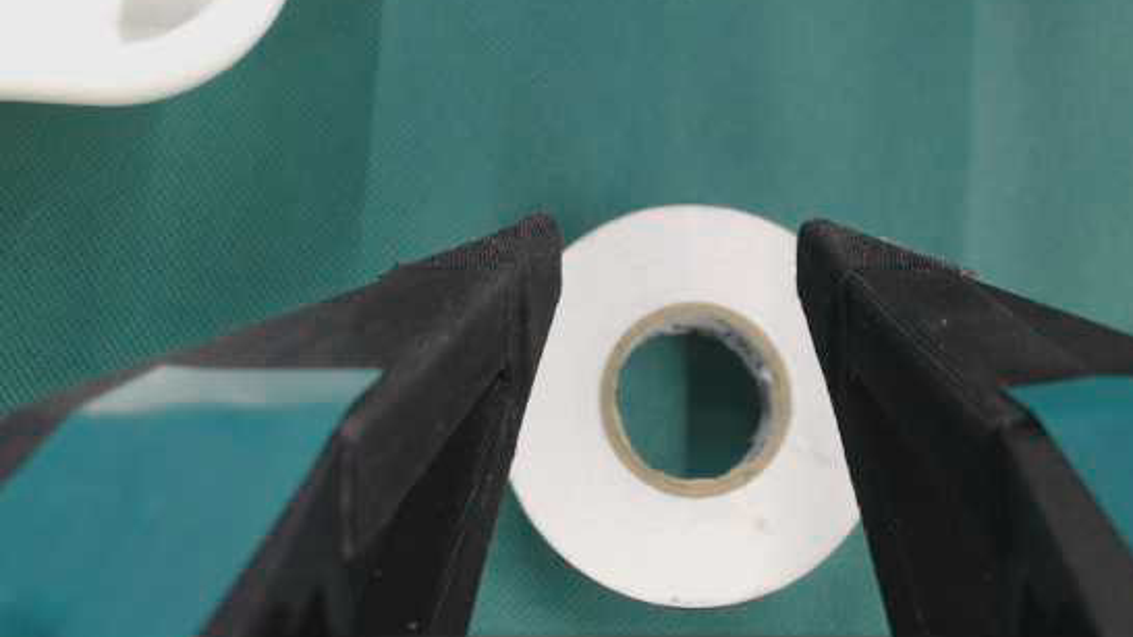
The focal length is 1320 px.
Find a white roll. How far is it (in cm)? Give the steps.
Pixel: (667, 270)
Opposite edges: (620, 218), (710, 606)
Apparent size = sqrt((710 - 620)**2 + (606 - 218)**2) = 398 px
Actual size ~ 7.6 cm
Distance from the camera = focal length * actual size / apparent size = 1320 * 7.6 / 398 = 25.2 cm
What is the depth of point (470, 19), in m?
0.287
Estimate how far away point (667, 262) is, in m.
0.260
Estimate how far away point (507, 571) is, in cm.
25.9
